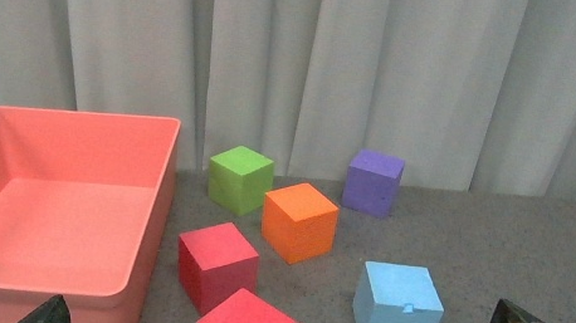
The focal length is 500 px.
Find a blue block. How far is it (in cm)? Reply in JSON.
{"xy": [396, 301], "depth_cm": 43.4}
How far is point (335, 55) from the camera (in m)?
0.63
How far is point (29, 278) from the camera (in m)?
0.52
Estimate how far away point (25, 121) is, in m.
0.64
